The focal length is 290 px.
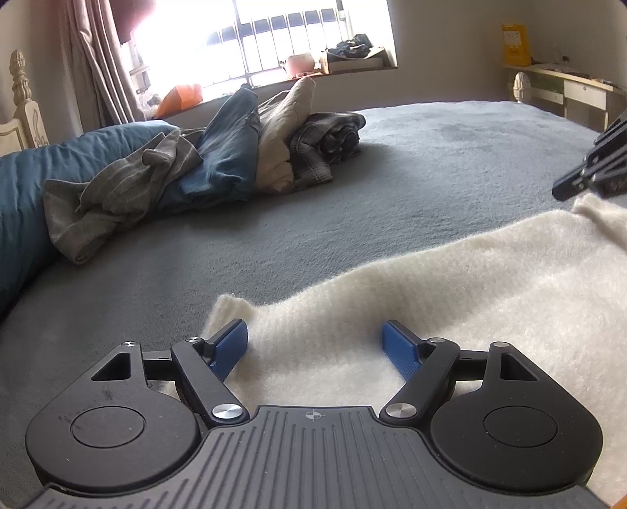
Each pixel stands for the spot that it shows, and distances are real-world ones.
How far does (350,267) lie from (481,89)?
179.4 cm

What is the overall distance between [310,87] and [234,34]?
6.425 feet

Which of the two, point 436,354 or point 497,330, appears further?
point 497,330

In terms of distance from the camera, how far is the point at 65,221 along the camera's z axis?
1.165ft

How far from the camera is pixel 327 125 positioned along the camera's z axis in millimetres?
394

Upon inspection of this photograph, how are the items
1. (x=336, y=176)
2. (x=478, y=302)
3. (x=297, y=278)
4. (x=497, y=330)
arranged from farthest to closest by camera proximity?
(x=336, y=176) > (x=297, y=278) > (x=478, y=302) > (x=497, y=330)

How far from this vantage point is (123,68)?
1.06m

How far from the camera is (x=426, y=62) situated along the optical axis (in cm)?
129.5

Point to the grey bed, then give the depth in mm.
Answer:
(392, 188), 323 mm

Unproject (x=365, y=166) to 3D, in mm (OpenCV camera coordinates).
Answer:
(71, -130, 401)

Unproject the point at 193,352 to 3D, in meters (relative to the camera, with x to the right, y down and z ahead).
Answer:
(-0.040, 0.031, 0.087)

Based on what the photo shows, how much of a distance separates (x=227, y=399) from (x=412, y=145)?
1.591 ft

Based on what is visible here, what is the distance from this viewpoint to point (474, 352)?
0.09m

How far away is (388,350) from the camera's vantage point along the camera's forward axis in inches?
5.03

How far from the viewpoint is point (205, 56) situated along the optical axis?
68.70 inches

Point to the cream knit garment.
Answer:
[451,298]

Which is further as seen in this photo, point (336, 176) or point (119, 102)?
point (119, 102)

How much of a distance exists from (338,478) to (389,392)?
3.16 inches

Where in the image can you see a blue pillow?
(47, 176)

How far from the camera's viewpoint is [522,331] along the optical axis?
12.0cm
